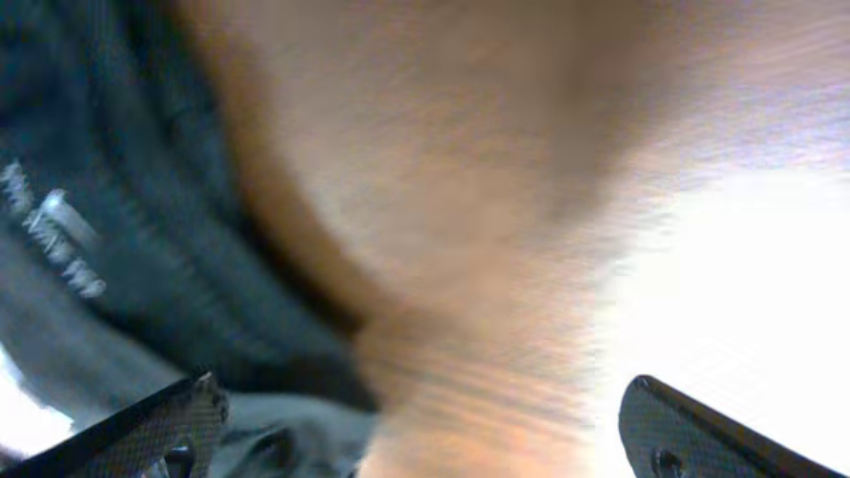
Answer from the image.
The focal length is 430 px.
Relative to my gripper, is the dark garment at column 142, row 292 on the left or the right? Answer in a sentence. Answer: For alignment with the dark garment at column 142, row 292, the direction of travel is left.
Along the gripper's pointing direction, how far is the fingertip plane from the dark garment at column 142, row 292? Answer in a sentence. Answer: Measured along the approach axis, the fingertips are short of the dark garment at column 142, row 292 by 2.8 inches.
